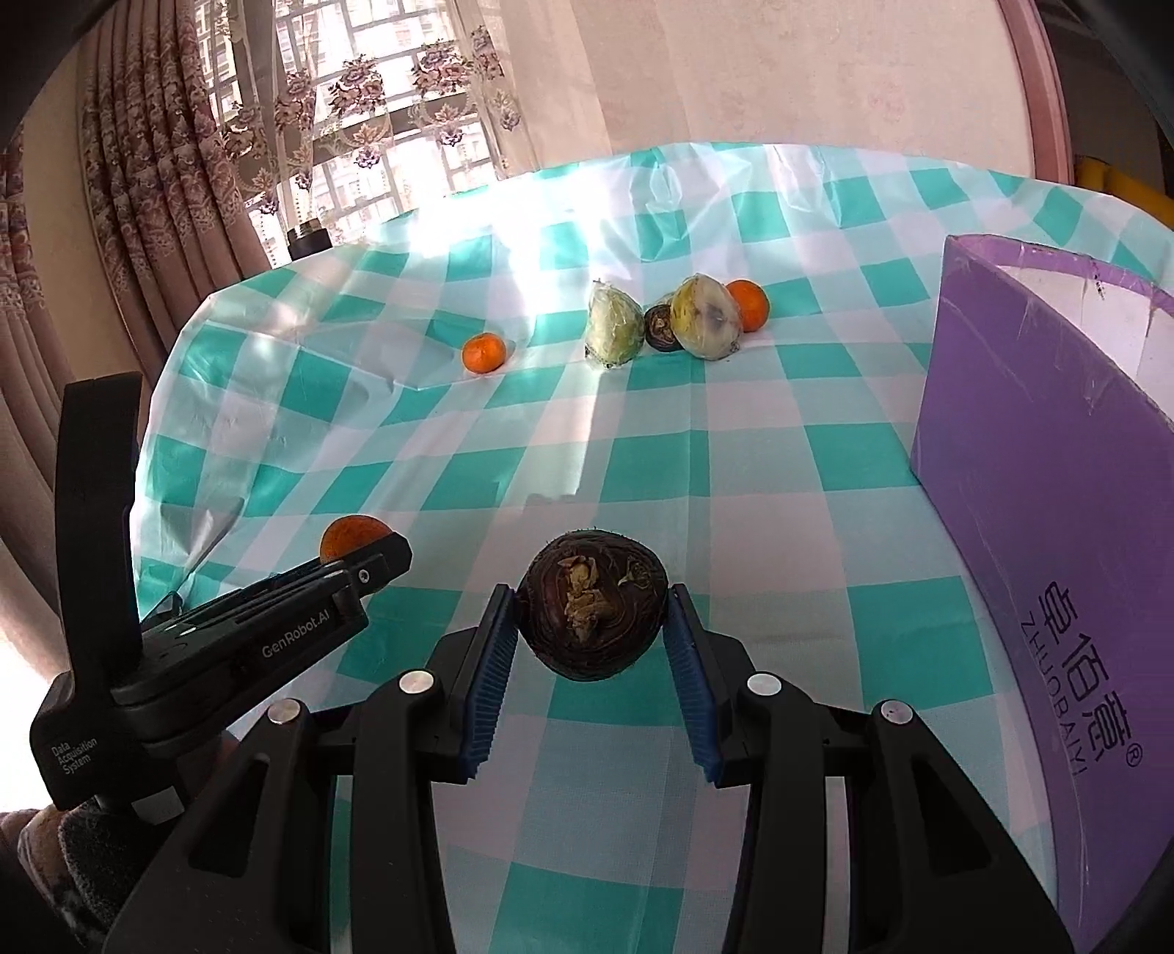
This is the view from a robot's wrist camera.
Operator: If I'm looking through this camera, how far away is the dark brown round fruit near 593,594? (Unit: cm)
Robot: Approximately 11 cm.
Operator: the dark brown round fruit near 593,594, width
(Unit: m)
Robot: It measures about 0.04 m.
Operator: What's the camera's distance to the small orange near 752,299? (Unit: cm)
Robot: Somewhere near 32 cm.
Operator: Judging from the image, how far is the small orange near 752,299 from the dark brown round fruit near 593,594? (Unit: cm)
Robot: Just about 31 cm.
